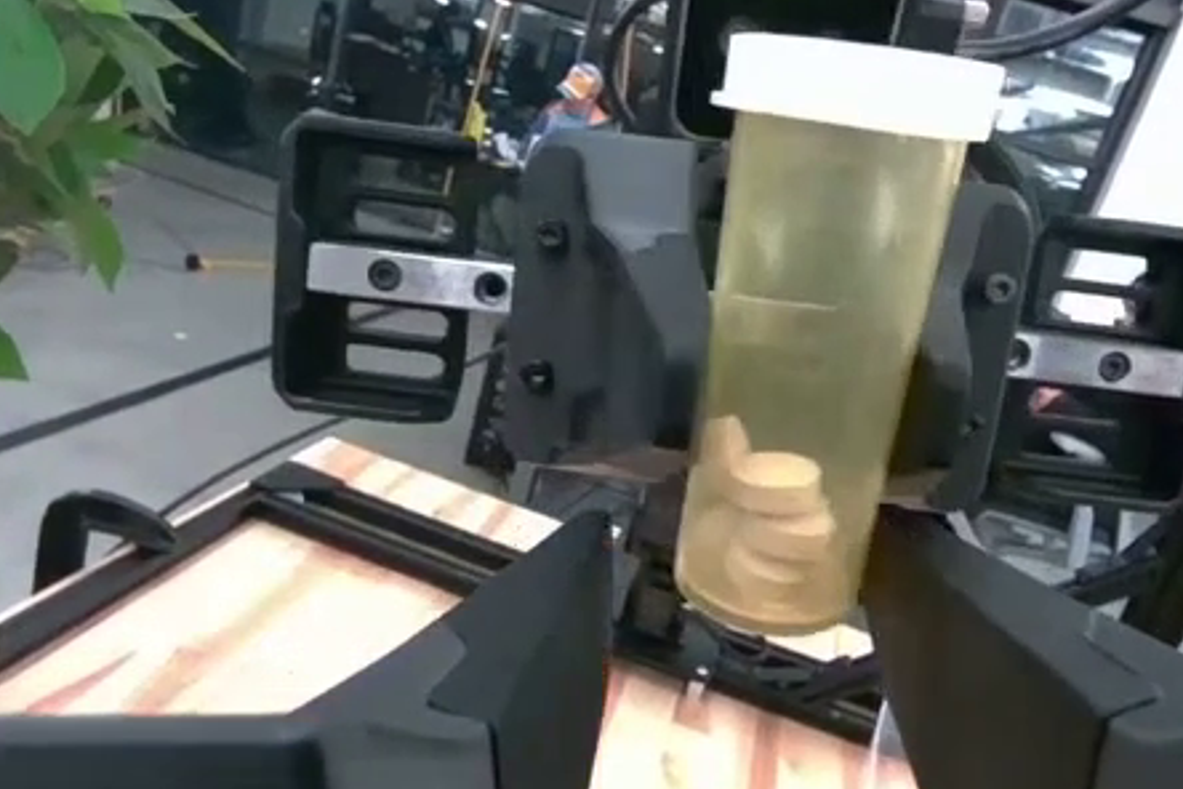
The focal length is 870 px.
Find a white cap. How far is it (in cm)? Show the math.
Location: (808, 78)
Endpoints: (727, 67), (996, 105)
Apparent size = sqrt((996 - 727)**2 + (105 - 67)**2) = 272 px
True size ~ 2.5 cm
Distance = focal length * true size / apparent size = 870 * 2.5 / 272 = 8.0 cm
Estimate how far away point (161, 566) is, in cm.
66.1
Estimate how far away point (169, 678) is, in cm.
56.9
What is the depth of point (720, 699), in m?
0.72
